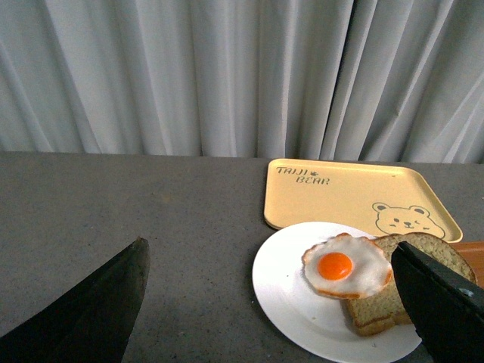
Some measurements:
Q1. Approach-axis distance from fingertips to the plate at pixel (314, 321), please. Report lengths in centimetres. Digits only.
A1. 13.8

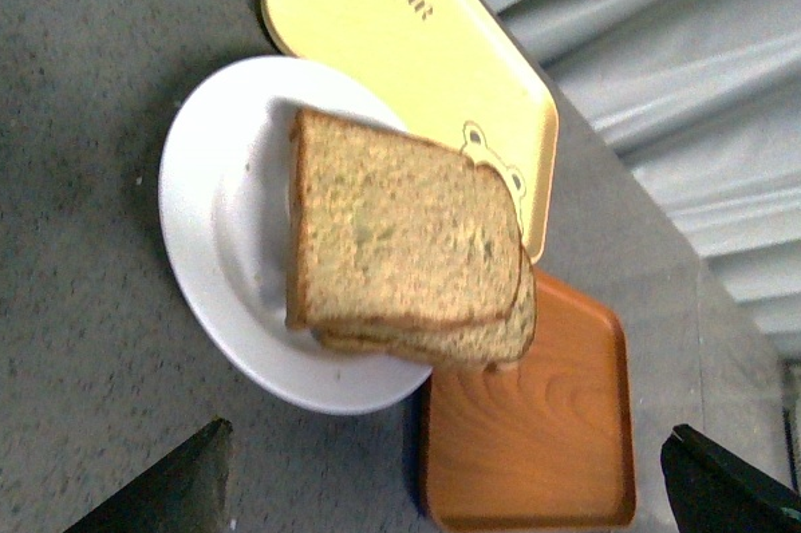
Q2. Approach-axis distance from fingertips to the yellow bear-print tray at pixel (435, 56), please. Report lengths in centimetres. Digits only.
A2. 41.6

